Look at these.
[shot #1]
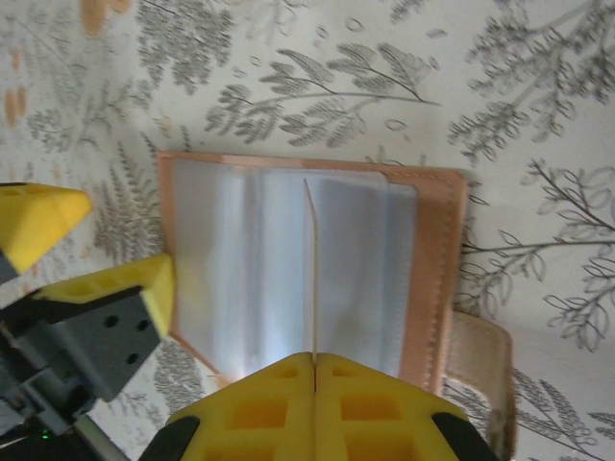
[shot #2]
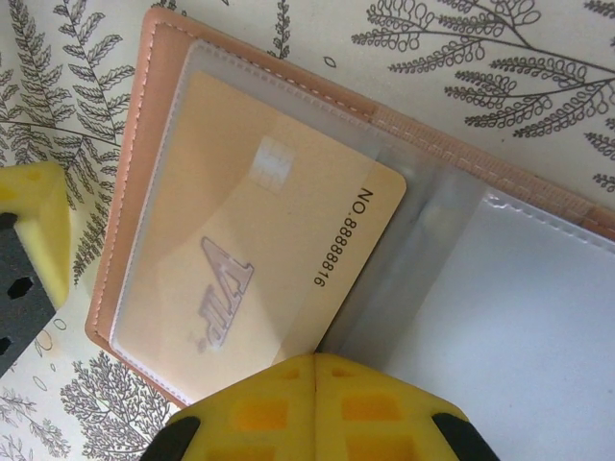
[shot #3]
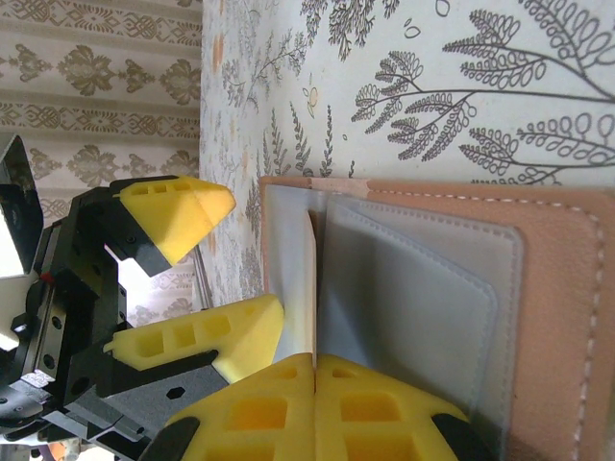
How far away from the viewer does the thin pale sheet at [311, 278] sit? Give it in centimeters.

Looks like 13.3 cm.

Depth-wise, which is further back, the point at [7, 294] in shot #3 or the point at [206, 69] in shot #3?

The point at [206, 69] in shot #3, I'd say.

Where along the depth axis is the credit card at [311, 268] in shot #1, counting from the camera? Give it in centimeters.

Estimated at 14.1 cm.

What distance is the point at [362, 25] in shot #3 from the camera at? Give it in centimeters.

Its depth is about 11.0 cm.

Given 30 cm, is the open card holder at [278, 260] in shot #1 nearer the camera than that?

yep

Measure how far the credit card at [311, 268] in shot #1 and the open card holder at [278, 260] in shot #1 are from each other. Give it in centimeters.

Close to 1.5 cm.

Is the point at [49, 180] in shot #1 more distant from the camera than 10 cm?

yep

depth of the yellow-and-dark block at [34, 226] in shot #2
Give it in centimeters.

The camera is 8.7 cm from the yellow-and-dark block at [34, 226] in shot #2.

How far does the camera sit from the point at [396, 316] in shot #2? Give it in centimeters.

8.4 cm, roughly.

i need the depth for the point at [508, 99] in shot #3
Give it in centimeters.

Depth: 6.4 cm.

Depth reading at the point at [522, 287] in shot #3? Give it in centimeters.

It's roughly 5.8 cm from the lens.

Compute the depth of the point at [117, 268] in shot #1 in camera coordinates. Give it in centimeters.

About 17.5 cm from the camera.

